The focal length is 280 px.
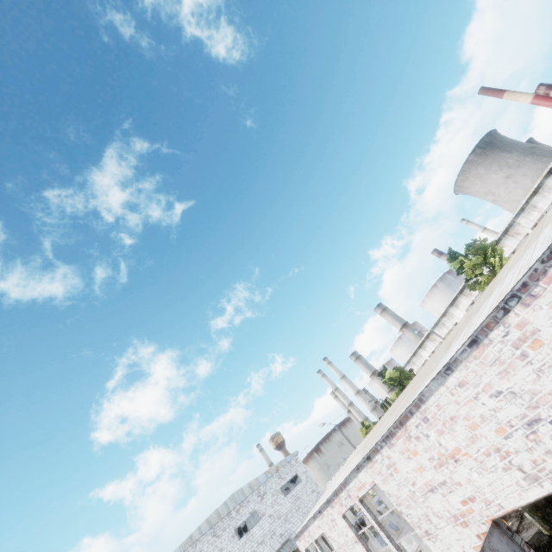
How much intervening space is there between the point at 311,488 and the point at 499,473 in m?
35.4

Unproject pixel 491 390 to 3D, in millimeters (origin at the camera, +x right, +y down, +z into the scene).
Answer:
(4623, 2455, 5930)

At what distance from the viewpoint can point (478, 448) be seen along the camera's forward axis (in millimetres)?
6453

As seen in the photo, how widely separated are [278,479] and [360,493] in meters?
29.6

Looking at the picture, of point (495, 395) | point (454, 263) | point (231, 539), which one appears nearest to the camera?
point (495, 395)

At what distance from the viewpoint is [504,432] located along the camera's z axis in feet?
19.4

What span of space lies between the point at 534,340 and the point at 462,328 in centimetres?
334

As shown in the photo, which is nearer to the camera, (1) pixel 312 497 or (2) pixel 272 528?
(2) pixel 272 528

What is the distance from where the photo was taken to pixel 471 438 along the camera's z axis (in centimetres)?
652

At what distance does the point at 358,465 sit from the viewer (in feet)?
32.6

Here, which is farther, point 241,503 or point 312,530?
point 241,503

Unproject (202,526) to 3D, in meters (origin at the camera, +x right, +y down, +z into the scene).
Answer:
(-7.81, 26.54, 29.23)

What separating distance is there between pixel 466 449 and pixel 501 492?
0.97m

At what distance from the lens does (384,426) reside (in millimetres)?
10141

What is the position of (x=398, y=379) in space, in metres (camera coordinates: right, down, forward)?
(12.13, 10.33, 27.44)

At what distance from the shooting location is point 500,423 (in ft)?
19.5

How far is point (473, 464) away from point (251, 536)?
33.6 m

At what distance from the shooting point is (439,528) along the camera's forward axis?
786 centimetres

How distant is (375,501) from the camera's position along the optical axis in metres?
48.4

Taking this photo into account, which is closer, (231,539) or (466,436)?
(466,436)

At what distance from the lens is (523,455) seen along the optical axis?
18.9 ft

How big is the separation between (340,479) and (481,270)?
1669 centimetres

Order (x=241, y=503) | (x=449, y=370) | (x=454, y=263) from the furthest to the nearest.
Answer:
(x=241, y=503)
(x=454, y=263)
(x=449, y=370)
